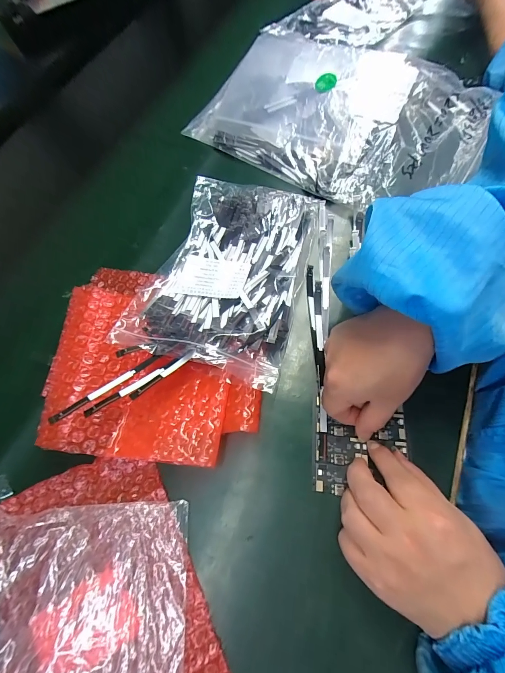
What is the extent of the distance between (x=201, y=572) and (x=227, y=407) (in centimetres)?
12.1

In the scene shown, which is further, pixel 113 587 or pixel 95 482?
pixel 95 482

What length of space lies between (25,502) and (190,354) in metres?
0.176

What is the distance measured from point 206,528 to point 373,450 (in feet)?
0.471

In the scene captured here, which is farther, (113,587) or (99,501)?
(99,501)

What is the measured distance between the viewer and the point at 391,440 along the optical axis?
0.814 feet

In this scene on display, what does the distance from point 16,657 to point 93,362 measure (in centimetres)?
20.3

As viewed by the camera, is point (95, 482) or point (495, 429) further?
point (95, 482)

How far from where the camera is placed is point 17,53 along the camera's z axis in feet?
2.241

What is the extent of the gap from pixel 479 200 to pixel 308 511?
0.793 ft

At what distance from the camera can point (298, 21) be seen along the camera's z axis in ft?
1.647

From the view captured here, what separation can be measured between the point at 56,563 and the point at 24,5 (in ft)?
3.209

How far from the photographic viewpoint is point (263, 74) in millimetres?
387

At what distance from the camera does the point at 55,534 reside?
0.226 metres

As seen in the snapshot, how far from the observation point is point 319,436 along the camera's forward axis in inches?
9.93

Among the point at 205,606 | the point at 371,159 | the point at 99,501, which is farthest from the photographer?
the point at 371,159

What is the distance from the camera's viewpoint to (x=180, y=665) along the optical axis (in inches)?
7.79

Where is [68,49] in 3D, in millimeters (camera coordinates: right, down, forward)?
(-424, -664, 691)

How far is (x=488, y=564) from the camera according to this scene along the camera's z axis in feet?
0.573

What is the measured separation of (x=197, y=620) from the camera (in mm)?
210

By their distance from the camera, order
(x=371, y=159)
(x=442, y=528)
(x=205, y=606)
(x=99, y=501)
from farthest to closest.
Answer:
(x=371, y=159) → (x=99, y=501) → (x=205, y=606) → (x=442, y=528)

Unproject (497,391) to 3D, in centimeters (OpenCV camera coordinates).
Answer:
(18.4, 4.1, 22.4)

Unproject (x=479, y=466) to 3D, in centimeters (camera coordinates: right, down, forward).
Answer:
(17.2, 9.8, 22.6)
